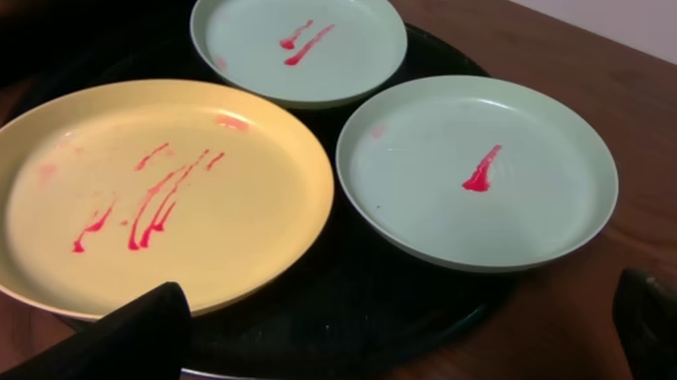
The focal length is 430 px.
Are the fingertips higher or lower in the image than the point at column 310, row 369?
higher
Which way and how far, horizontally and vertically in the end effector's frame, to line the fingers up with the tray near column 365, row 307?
left 0.5 in, down 4.1 in
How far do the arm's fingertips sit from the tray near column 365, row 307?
about 6.0 in
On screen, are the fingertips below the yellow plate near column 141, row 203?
yes
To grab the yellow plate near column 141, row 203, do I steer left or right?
left
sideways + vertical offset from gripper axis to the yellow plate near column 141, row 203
left 5.7 in, down 2.4 in
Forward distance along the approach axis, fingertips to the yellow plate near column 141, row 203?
about 5.6 in
